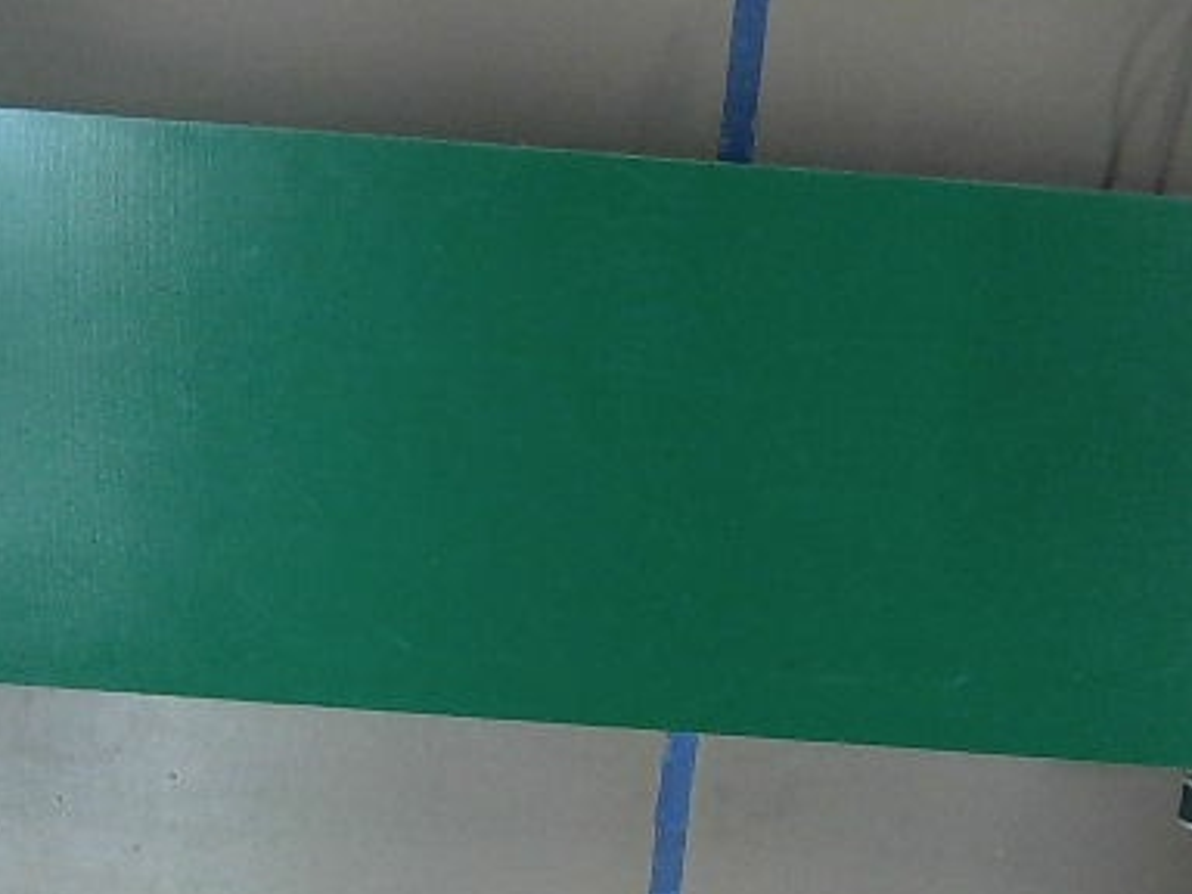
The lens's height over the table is 0.446 metres.
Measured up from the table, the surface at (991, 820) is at 0.000 metres.
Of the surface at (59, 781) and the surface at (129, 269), the surface at (59, 781) is lower.
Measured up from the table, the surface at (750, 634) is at 0.072 metres.
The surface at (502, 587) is 0.072 metres above the table.
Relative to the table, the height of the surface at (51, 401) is 0.071 metres.
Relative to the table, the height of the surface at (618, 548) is 0.072 metres.
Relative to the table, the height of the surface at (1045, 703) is 0.073 metres.
